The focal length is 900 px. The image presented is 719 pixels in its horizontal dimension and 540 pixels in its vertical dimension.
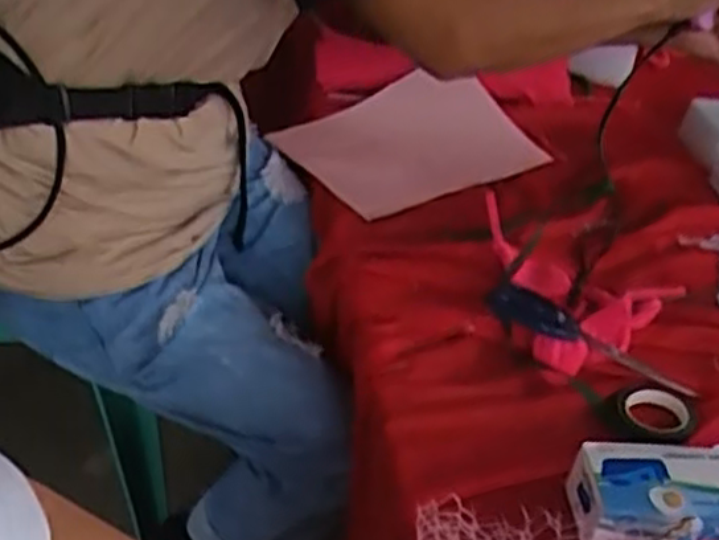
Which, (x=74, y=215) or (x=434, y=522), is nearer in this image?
(x=434, y=522)

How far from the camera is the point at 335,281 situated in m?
0.799

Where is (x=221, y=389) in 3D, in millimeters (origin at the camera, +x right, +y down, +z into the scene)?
(-120, 104, 769)

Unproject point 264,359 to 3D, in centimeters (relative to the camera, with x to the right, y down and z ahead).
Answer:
(-8.0, 7.6, 75.6)

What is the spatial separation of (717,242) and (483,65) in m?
0.326

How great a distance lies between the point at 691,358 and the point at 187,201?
1.477 ft

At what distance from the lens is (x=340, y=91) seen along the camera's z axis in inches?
41.34

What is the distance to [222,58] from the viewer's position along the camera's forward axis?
28.23 inches

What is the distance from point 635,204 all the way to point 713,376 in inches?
10.23

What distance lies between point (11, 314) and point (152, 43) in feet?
0.920

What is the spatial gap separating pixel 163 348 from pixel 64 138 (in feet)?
0.603

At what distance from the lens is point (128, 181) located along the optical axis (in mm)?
753

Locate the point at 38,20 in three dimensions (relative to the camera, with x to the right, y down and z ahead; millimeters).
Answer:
(-254, -196, 724)

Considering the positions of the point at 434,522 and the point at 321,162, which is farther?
the point at 321,162

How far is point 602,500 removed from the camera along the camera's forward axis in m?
0.581

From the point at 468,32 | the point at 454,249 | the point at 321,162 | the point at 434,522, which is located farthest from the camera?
the point at 321,162

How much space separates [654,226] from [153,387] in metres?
0.496

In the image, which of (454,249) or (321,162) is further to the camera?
(321,162)

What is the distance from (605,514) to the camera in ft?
1.878

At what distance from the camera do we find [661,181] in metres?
0.985

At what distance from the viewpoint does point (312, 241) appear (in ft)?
2.902

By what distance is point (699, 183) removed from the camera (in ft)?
3.314

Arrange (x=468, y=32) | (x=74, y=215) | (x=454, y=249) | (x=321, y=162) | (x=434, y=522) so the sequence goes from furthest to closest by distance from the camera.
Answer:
(x=321, y=162), (x=454, y=249), (x=74, y=215), (x=468, y=32), (x=434, y=522)
